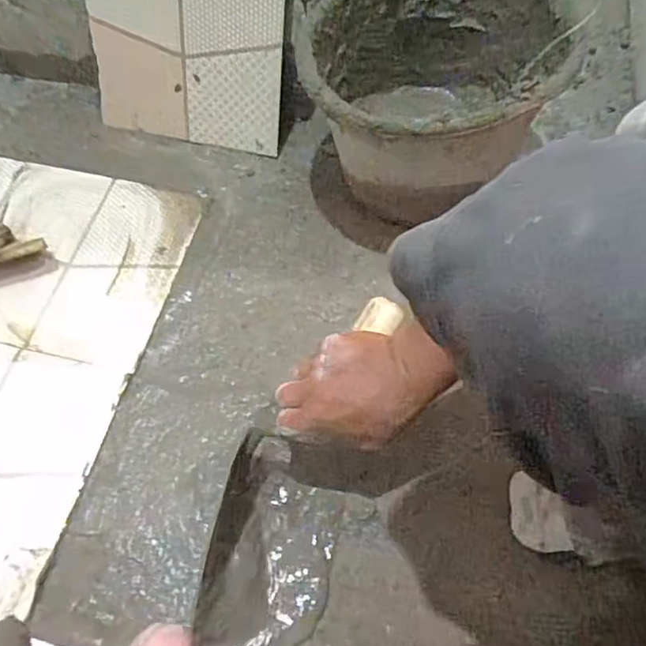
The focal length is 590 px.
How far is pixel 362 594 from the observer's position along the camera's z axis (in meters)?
0.518

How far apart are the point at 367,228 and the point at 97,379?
1.181 ft

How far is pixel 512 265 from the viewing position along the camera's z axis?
192mm

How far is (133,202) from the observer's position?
0.727m

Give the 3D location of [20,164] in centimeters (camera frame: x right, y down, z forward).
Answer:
(-39.8, -20.9, 75.8)

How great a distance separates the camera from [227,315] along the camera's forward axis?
2.170 feet

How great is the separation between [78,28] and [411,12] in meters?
0.427

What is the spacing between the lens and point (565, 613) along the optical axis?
49.5cm

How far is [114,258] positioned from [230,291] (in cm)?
14.6

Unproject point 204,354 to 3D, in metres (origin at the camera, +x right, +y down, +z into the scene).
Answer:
(-0.129, 0.034, 0.636)

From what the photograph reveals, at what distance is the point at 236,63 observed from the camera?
71.5 cm

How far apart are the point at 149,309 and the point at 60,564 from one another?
27.1 centimetres

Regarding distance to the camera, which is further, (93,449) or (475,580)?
(93,449)

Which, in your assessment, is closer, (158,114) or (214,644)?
(214,644)

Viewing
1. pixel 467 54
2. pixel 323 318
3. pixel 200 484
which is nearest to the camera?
pixel 200 484

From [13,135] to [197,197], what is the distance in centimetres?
31.5

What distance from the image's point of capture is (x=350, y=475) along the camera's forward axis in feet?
1.864

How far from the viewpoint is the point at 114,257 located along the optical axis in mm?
687

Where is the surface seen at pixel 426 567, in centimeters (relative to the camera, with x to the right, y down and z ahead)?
(9.2, 21.8, 52.8)

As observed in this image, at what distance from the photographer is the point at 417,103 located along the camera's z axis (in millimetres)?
765

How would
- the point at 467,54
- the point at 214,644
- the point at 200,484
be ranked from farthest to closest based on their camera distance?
1. the point at 467,54
2. the point at 200,484
3. the point at 214,644

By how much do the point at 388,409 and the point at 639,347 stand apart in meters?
0.268

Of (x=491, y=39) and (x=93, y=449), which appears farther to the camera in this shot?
(x=491, y=39)
